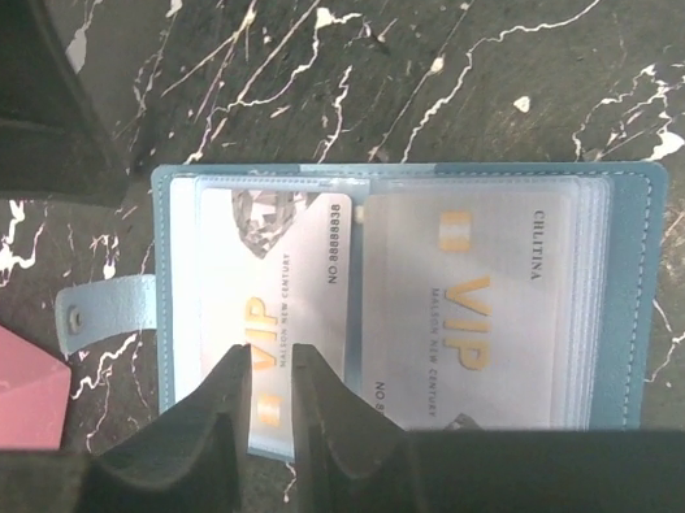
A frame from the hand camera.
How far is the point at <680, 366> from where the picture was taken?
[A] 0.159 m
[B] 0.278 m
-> A
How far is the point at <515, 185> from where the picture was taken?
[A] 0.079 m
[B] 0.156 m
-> B
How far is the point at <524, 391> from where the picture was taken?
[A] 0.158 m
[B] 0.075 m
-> A
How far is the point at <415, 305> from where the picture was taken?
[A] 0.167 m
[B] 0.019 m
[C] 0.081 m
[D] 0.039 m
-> A
